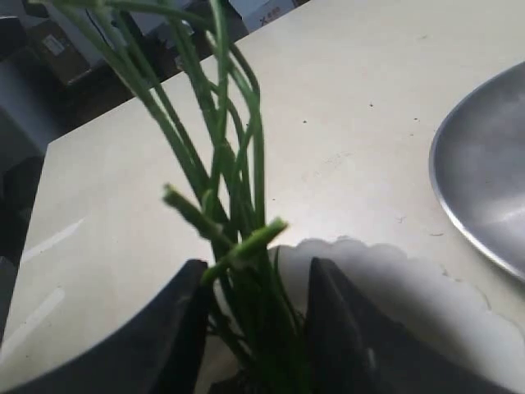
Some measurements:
quick check: the round steel plate seen at [478, 145] left or right of the tool tip
right
Distance from the jaw tips to the round steel plate seen at [478, 145] along the approach axis in cm? Number only.
16.3
